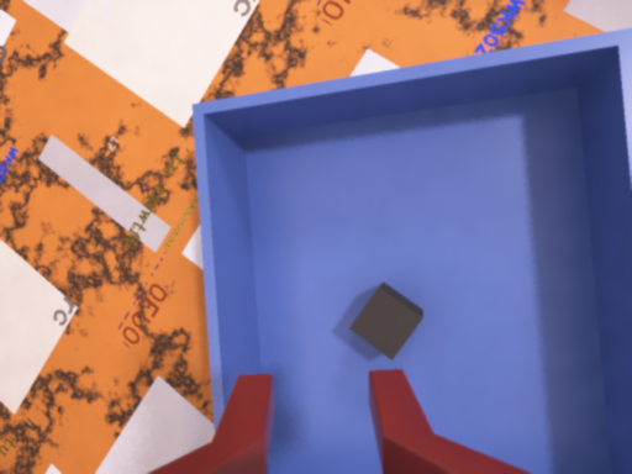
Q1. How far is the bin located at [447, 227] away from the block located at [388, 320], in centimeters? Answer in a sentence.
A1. It comes to 6 cm.

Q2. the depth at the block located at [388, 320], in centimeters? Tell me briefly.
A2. About 23 cm from the camera.

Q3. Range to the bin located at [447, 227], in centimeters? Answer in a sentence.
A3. Its depth is about 25 cm.

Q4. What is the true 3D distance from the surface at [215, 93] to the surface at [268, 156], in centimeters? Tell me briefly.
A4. Around 6 cm, point to point.

